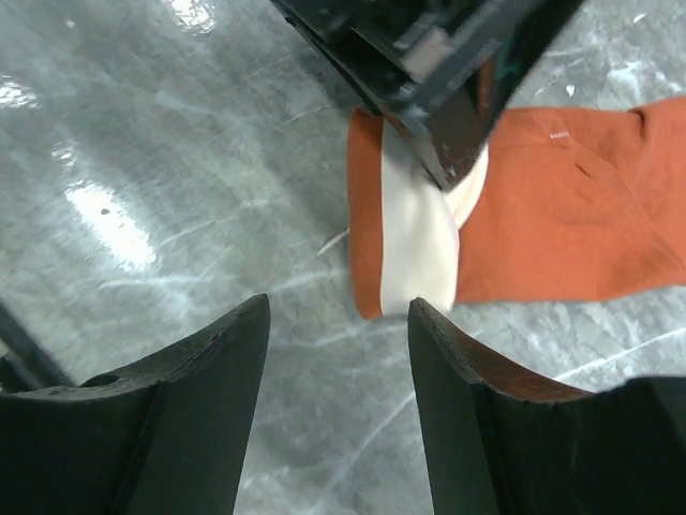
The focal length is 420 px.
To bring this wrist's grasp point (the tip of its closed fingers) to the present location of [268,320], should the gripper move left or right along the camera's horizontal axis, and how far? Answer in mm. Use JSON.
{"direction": "left", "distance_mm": 24}

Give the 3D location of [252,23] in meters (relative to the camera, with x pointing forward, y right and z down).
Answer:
(0.170, -0.040, -0.094)

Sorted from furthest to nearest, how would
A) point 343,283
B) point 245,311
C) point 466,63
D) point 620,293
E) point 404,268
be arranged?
1. point 620,293
2. point 343,283
3. point 404,268
4. point 245,311
5. point 466,63

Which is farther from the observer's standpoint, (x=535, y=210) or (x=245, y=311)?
(x=535, y=210)

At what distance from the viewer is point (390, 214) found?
0.16m

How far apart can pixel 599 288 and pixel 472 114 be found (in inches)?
5.09

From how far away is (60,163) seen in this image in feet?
0.52

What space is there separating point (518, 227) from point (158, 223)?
6.14 inches

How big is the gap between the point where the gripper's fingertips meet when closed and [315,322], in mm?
37

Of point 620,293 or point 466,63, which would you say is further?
point 620,293

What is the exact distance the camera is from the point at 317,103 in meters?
0.18

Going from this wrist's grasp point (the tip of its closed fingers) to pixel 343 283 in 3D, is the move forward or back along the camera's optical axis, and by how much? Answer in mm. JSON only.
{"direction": "forward", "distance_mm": 36}

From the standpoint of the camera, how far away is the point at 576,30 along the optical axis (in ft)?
0.67

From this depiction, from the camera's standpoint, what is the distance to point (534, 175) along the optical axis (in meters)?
0.19

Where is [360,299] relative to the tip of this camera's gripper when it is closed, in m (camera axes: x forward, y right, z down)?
(0.012, 0.009, -0.002)

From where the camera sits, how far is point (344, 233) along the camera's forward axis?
0.18 m

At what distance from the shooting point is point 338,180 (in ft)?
0.60

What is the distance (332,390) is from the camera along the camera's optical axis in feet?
0.61

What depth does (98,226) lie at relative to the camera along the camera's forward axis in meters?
0.16

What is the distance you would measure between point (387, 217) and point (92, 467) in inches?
4.69

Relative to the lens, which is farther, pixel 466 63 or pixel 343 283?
pixel 343 283

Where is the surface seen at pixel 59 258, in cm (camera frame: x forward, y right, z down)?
(15.9, -11.1, 0.1)

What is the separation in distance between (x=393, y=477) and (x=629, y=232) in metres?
0.17

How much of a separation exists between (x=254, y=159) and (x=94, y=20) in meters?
0.08

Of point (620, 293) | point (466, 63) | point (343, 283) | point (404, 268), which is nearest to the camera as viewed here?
point (466, 63)

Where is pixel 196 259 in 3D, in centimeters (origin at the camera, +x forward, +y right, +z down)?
(17.0, -6.3, 0.1)

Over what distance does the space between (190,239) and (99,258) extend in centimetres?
3.5
